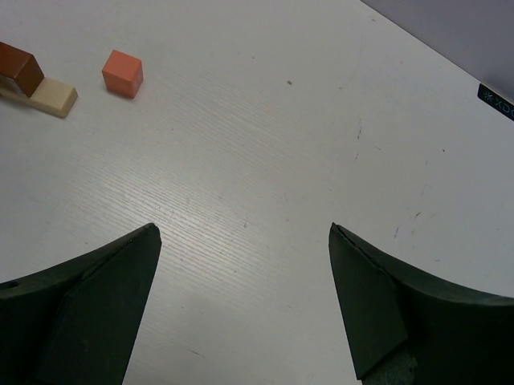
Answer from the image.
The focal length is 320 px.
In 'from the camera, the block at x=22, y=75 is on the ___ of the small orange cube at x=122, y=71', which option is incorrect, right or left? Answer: right
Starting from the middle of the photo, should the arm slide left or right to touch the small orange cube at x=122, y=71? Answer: left
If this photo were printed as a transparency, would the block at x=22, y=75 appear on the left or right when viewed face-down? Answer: right
